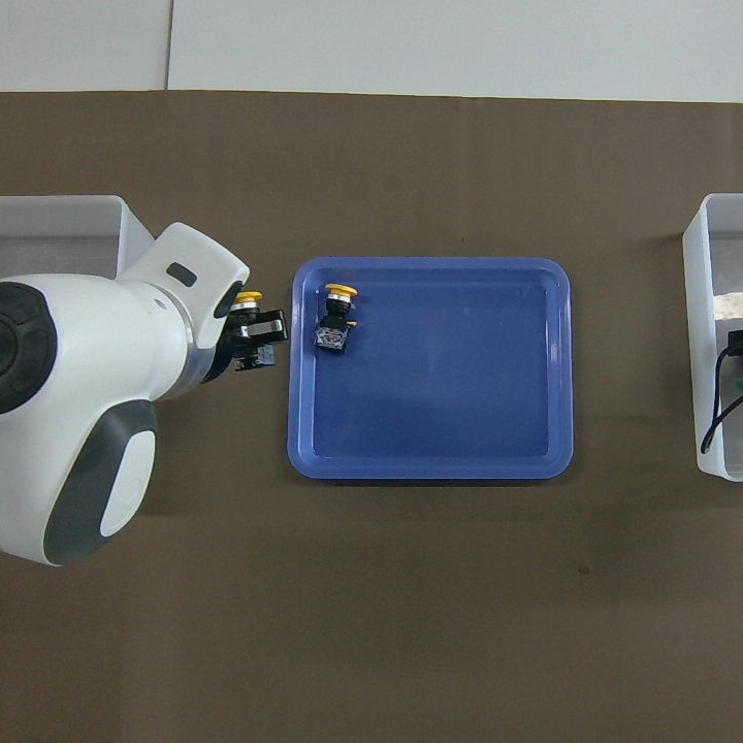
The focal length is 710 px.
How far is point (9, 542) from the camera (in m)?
0.414
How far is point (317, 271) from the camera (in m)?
0.871
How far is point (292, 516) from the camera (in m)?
0.853
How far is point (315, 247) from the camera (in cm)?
89.8
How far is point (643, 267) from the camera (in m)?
0.898
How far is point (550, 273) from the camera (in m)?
0.879
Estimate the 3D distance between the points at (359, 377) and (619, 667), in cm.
46.8
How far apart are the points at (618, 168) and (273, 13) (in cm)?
50.3
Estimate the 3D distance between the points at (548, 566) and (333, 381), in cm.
34.6
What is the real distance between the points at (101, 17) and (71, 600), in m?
0.751
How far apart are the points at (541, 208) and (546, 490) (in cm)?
35.8
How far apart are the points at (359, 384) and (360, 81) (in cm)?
40.3
